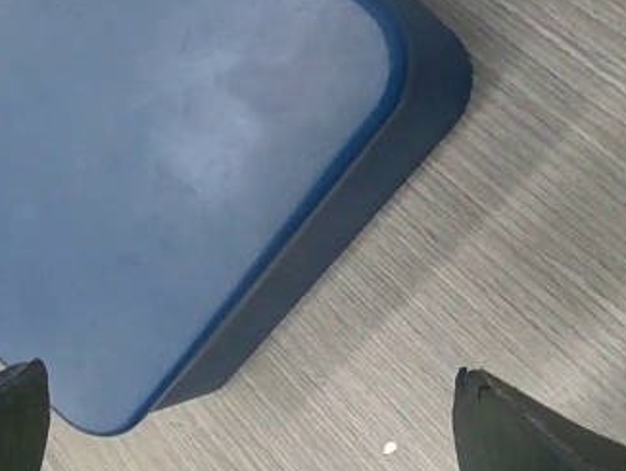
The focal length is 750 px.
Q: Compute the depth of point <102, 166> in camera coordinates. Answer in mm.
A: about 236 millimetres
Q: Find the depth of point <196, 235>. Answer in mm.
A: about 231 millimetres
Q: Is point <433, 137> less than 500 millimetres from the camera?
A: yes
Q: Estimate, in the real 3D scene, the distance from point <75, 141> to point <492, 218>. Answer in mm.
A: about 138 millimetres
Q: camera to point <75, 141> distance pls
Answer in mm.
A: about 237 millimetres
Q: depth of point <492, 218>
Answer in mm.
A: about 257 millimetres
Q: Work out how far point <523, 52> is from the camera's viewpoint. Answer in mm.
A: about 251 millimetres
